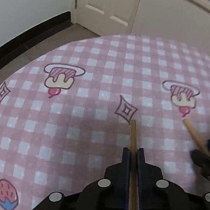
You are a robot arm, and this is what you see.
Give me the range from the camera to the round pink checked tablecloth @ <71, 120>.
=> ~15.5 cm
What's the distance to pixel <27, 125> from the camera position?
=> ~14.8 cm
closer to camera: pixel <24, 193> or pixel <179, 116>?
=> pixel <24, 193>
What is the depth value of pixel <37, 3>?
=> ~107.9 cm
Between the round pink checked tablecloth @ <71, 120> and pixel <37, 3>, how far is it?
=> ~141.0 cm
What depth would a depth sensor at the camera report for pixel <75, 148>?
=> ~14.0 cm
